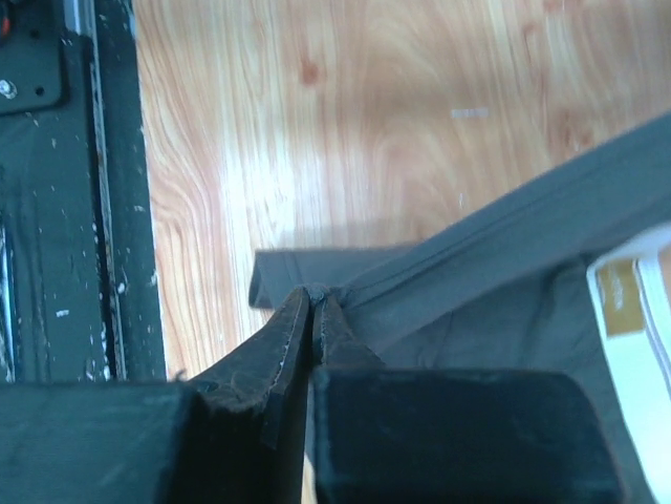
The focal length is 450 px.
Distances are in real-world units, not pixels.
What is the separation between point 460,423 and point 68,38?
0.368 m

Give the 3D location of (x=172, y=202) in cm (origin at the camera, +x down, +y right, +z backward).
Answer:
(-3.3, -10.7, -29.3)

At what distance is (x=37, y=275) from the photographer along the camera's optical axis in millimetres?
296

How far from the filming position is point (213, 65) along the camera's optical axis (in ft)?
0.975

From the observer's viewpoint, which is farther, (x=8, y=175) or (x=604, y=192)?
(x=8, y=175)

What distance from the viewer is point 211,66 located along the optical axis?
0.975 ft

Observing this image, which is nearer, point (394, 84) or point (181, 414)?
point (181, 414)

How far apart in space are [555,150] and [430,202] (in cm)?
8.3

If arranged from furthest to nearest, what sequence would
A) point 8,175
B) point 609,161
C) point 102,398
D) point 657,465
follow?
1. point 8,175
2. point 657,465
3. point 609,161
4. point 102,398

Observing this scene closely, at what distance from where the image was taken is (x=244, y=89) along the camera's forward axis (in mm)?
294

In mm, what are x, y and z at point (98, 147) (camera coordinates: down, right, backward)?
(-72, -163, -306)

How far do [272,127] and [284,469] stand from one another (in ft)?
0.815

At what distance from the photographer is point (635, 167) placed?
17.9 cm

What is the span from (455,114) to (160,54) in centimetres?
20.0

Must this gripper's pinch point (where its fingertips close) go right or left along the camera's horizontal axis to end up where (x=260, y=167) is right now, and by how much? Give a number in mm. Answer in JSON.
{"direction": "left", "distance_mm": 41}

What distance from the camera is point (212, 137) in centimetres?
29.4

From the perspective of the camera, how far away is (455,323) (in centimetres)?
27.2

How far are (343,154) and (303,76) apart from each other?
2.32 inches

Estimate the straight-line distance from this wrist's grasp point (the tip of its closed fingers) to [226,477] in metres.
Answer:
0.100

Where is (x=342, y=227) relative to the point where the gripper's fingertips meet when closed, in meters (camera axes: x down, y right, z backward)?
(-0.033, 0.011, -0.135)

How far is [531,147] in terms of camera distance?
27.8cm

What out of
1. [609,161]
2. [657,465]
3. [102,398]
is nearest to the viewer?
[102,398]

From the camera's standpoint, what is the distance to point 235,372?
0.084 meters

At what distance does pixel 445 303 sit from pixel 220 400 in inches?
6.23

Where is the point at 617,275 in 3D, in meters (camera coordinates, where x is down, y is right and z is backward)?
(0.014, 0.167, -0.266)

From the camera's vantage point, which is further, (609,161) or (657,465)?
(657,465)

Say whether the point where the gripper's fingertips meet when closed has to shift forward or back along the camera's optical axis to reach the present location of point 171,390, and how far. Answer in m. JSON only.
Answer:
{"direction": "back", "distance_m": 0.115}
